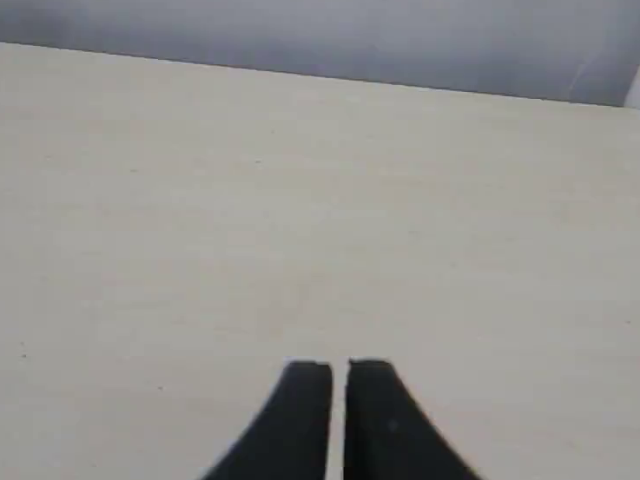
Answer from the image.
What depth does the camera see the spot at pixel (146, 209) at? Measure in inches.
18.6 inches
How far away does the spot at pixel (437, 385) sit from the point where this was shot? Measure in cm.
37.2 centimetres
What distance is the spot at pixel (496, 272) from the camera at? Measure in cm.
45.7 centimetres
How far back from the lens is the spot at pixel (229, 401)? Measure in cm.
34.8 centimetres
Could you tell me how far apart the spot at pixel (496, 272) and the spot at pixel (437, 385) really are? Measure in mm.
110 millimetres
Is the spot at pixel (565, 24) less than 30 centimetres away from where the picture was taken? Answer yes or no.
no
